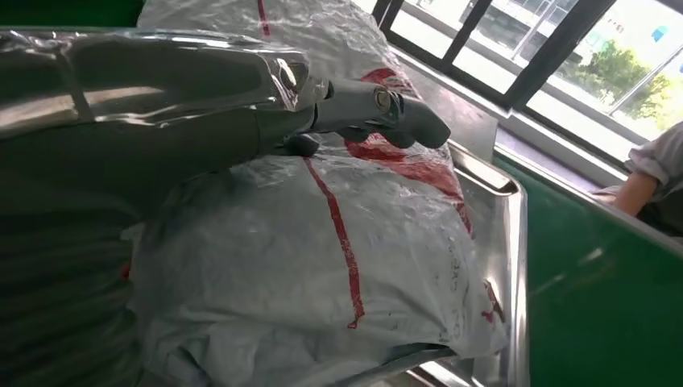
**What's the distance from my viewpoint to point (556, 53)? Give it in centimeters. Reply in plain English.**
In camera coordinates, point (556, 53) has a depth of 179.6 cm.

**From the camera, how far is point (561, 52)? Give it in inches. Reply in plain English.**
From where the picture was taken, point (561, 52) is about 70.4 in away.

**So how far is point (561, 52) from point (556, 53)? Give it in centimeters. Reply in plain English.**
As the crow flies, point (561, 52) to point (556, 53) is 2.6 cm.

